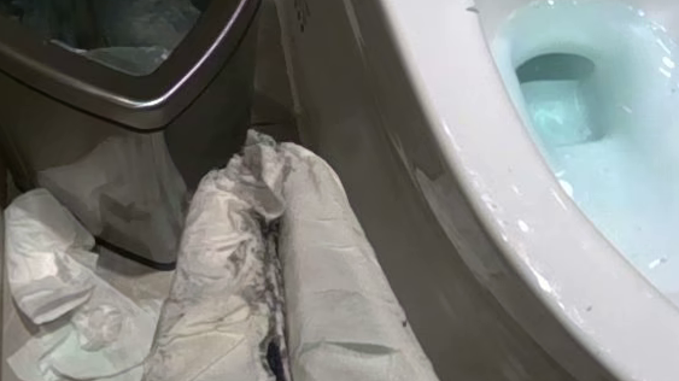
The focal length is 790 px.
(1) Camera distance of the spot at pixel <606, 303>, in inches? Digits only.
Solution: 14.3
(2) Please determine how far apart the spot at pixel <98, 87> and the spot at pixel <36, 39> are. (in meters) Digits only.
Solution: 0.066
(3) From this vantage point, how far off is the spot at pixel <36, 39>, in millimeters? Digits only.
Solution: 540
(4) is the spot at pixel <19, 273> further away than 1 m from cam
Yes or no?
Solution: No.
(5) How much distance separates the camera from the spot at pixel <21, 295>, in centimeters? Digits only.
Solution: 70.4
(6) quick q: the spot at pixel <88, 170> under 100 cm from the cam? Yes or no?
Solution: Yes.
